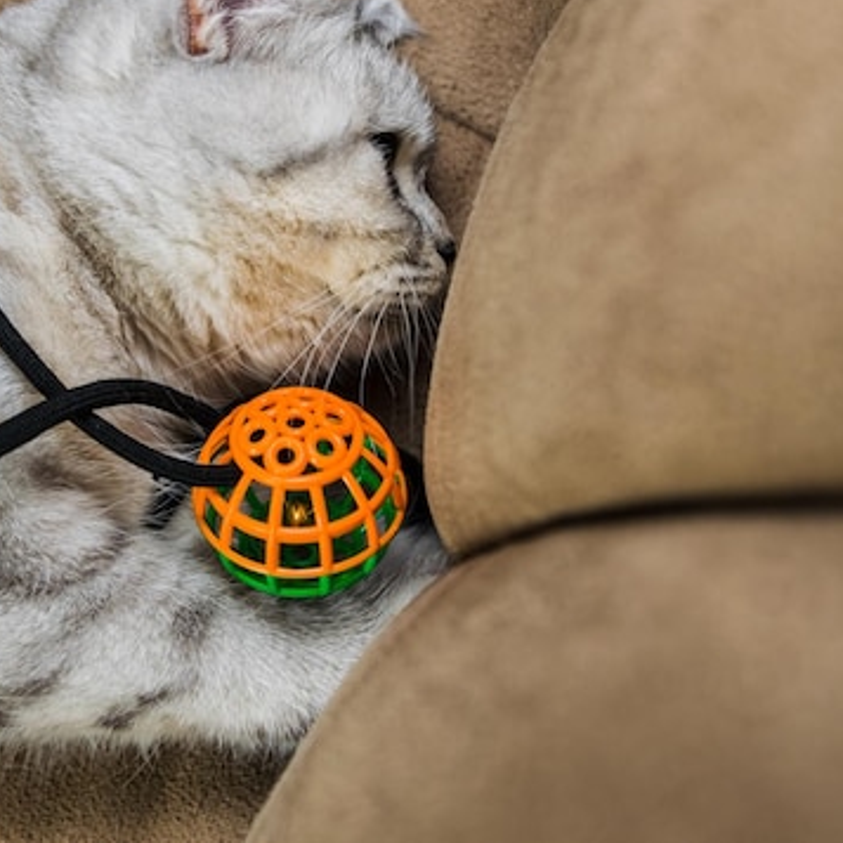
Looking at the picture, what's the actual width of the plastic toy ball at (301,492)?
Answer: approximately 4.1 centimetres
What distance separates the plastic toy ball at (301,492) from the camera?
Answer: approximately 35.9 centimetres
